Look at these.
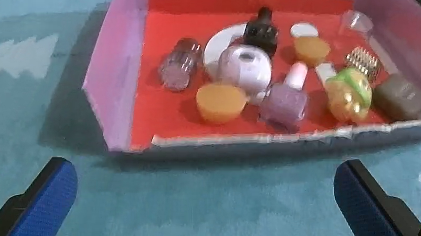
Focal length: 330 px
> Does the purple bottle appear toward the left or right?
right
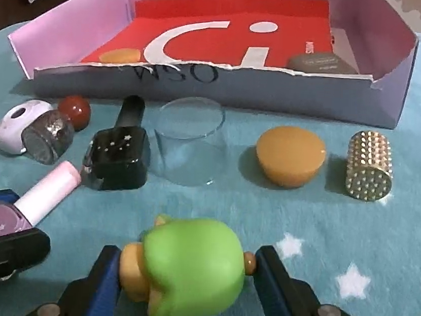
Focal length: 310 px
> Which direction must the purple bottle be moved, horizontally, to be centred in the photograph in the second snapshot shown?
right
